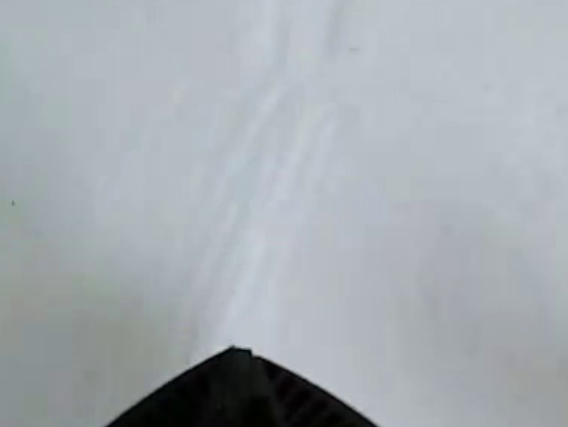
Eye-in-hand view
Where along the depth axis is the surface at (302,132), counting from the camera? about 24.9 centimeters
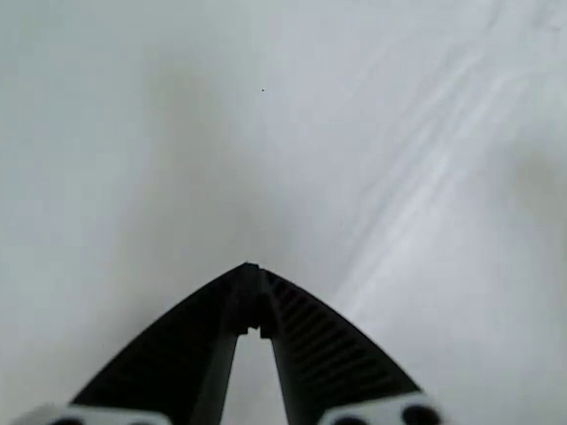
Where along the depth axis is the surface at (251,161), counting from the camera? about 21.1 centimeters
